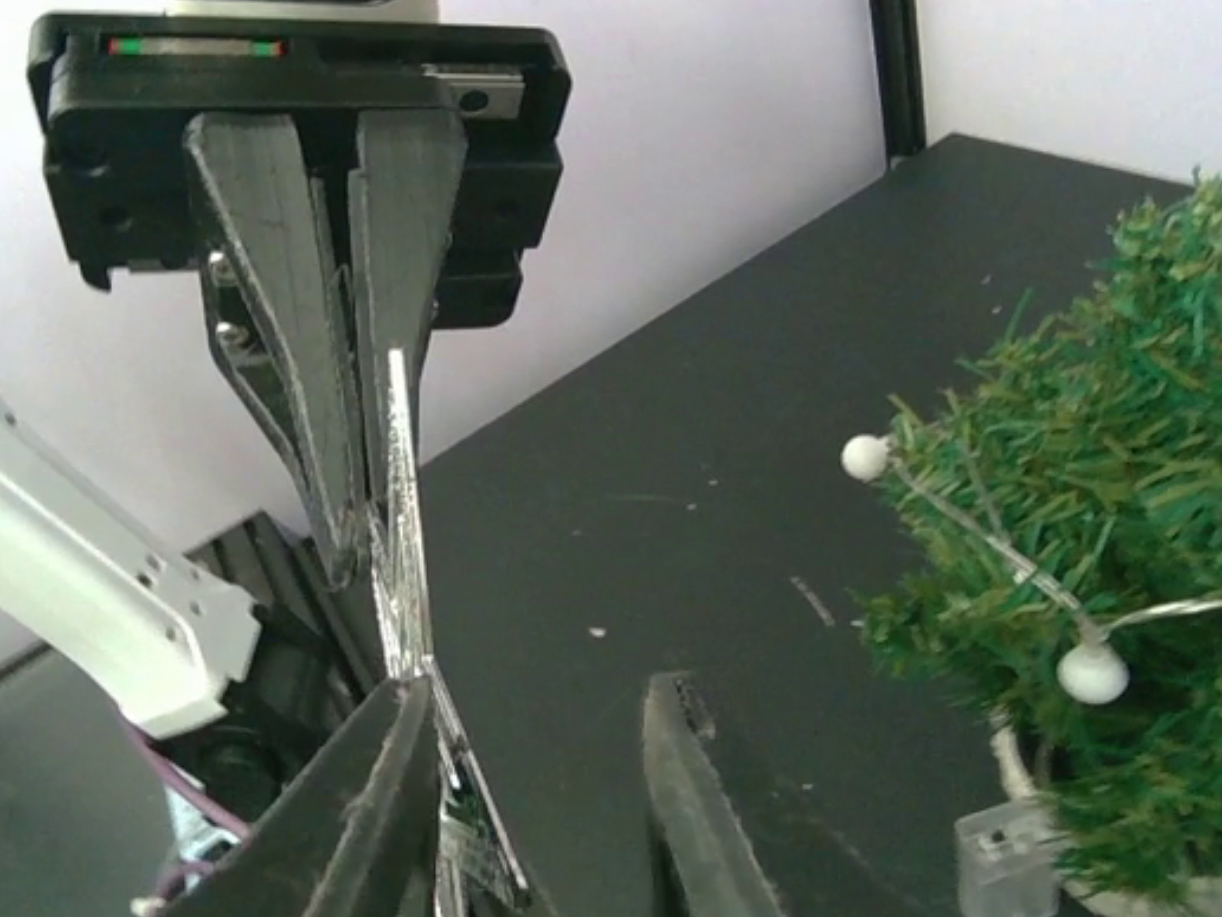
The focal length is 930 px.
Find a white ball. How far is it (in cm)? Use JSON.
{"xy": [1090, 674], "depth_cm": 24.7}
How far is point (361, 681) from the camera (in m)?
0.619
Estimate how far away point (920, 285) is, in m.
0.737
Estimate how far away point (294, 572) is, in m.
0.722
